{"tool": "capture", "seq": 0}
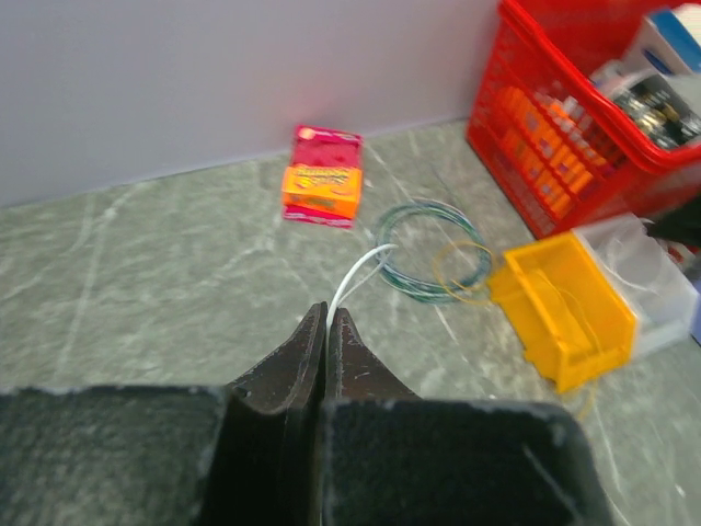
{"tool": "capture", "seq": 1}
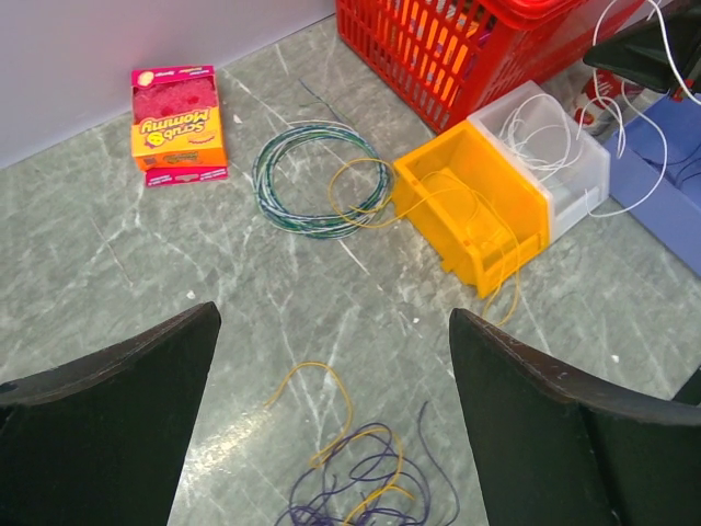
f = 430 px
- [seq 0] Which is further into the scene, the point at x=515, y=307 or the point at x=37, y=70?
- the point at x=515, y=307
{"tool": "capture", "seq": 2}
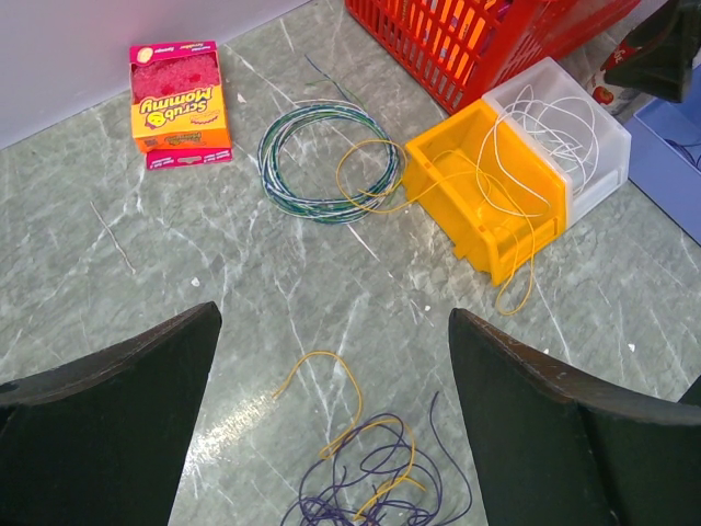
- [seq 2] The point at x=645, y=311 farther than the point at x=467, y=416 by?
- about 38 cm
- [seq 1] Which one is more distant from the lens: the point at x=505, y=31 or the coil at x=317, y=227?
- the coil at x=317, y=227
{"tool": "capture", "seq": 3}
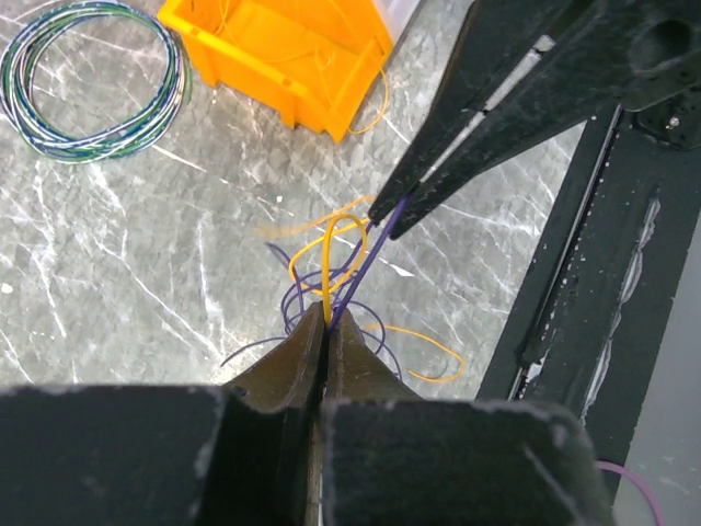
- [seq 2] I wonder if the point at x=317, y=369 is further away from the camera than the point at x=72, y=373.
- yes
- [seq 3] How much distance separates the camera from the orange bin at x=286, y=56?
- about 44 cm
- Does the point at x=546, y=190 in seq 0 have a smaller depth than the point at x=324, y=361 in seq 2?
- no
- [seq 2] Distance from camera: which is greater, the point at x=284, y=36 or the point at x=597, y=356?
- the point at x=284, y=36
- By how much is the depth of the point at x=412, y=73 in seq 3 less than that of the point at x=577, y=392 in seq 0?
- 9 cm
